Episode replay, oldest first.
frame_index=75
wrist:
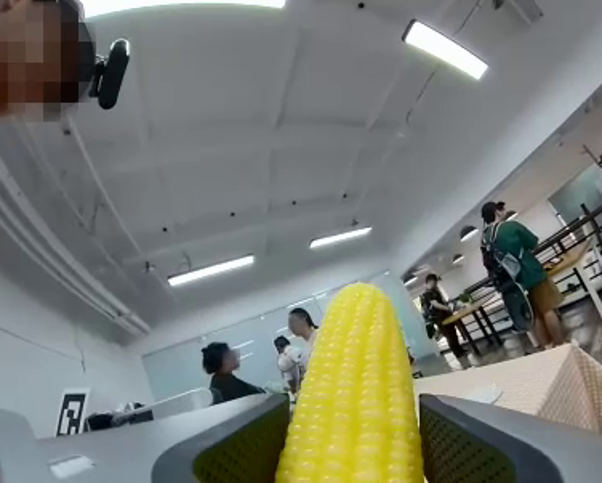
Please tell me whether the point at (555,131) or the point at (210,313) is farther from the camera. the point at (210,313)
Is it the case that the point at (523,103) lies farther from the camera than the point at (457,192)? no
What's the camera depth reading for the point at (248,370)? 3.71 metres
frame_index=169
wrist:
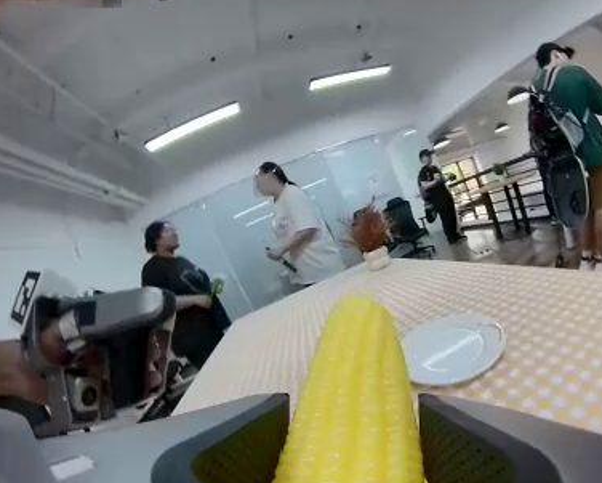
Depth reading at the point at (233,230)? 3.94 metres
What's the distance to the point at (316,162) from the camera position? 4.12 metres
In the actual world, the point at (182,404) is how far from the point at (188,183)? 3.99 metres
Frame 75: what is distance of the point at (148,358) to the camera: 3.49 metres
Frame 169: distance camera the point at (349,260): 4.11 metres
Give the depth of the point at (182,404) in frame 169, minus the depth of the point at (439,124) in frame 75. -3.19 metres
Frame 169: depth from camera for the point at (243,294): 3.90 metres
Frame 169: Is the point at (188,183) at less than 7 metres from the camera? yes
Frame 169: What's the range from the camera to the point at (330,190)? 4.12 metres
